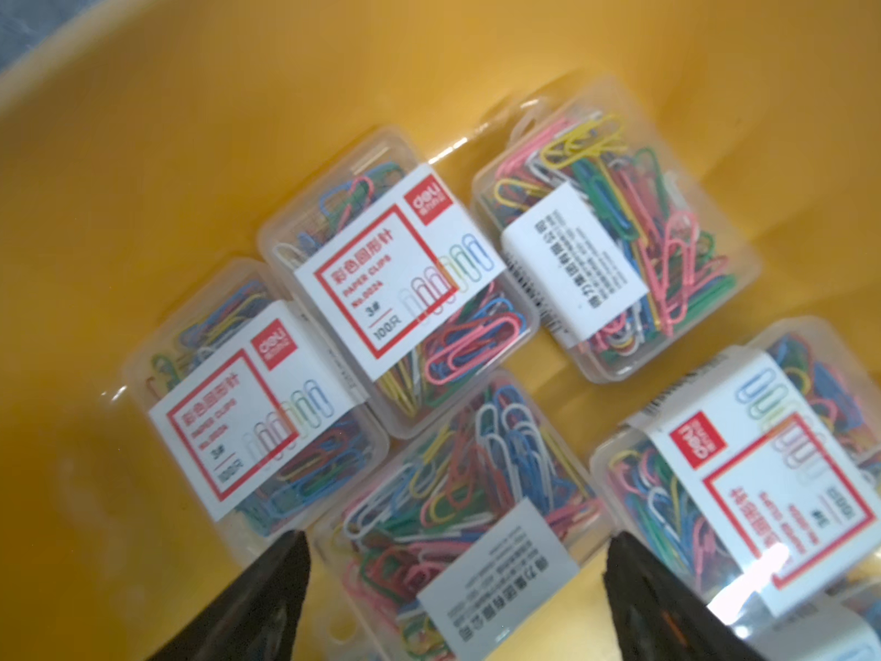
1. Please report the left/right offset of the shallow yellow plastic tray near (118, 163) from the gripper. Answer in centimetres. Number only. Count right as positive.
-7
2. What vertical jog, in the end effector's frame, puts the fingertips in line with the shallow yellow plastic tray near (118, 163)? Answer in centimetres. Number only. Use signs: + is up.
8
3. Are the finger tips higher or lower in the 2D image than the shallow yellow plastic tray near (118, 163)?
lower
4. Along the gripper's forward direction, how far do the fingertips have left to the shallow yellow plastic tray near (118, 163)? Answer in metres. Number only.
0.02
